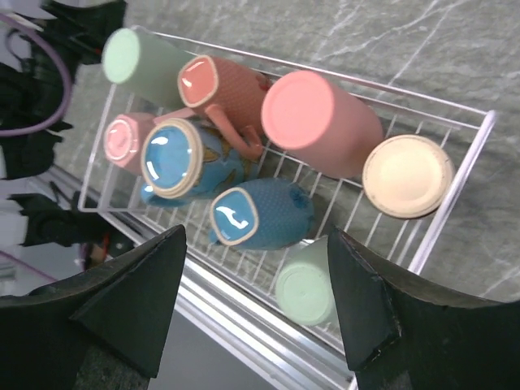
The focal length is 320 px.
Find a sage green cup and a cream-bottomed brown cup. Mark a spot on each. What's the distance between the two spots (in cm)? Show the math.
Sage green cup: pixel (134, 55), depth: about 33.1 cm
Cream-bottomed brown cup: pixel (406, 176), depth: about 24.2 cm
Difference in the image plane: about 27.7 cm
Depth difference = 33.1 - 24.2 = 8.9 cm
Total distance = sqrt(difference in the image plane^2 + depth difference^2) = sqrt(27.7^2 + 8.9^2) = 29.1 cm
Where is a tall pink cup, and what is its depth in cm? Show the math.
Position in the image: (317, 118)
Edges: (298, 158), (341, 90)
Apparent span = sqrt((341 - 298)^2 + (158 - 90)^2) = 80 px
Real span: about 6.3 cm
Distance from the camera = focal length * real span / apparent span = 320 * 6.3 / 80 = 25.2 cm
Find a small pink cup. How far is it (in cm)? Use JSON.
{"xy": [126, 138], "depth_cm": 36.1}
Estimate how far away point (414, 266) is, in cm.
22.6
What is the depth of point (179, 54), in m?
0.373
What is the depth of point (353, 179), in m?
0.391
